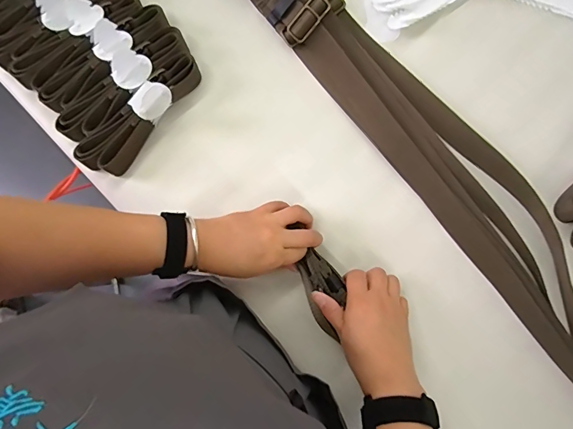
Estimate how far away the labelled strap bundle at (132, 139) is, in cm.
51.0
